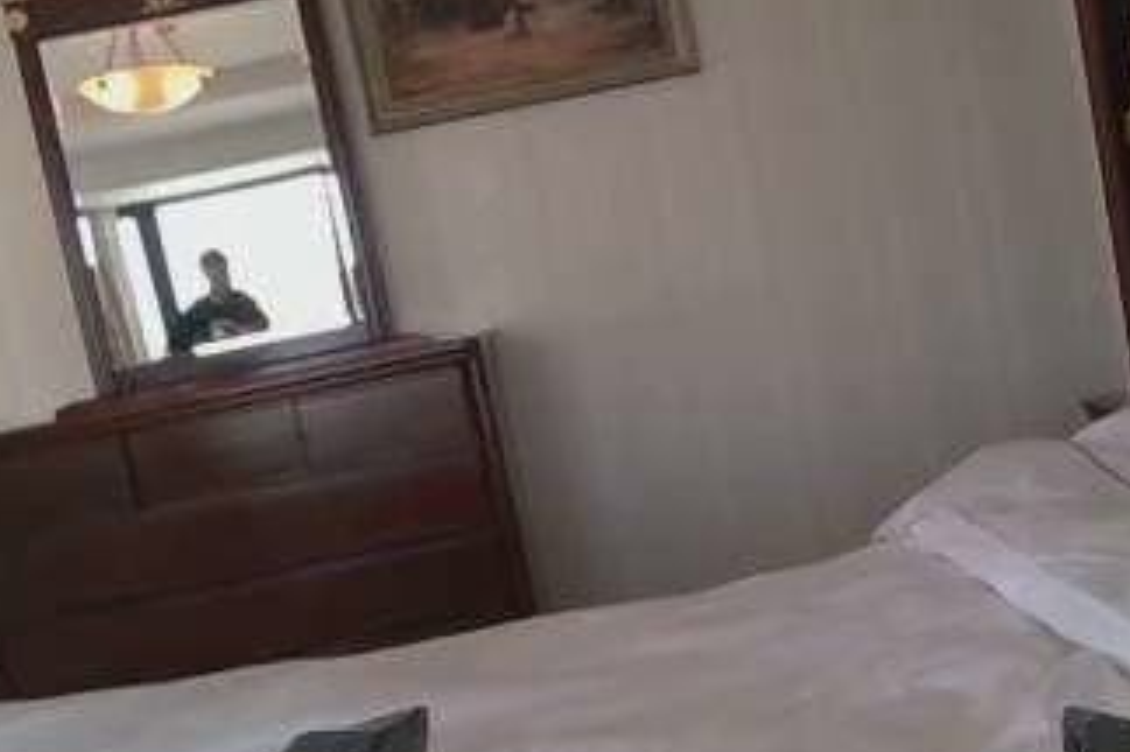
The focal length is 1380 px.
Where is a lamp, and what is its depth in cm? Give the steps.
Position in the image: (127, 89)
Edges: (109, 42), (175, 109)
Span in the image = sqrt((175 - 109)^2 + (109 - 42)^2) = 94 px
Actual span ≈ 20.9 cm
Distance = focal length * actual span / span in the image = 1380 * 20.9 / 94 = 306.8 cm
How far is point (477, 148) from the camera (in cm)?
325.2
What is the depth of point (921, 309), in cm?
337.7
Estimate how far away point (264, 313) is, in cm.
321.6
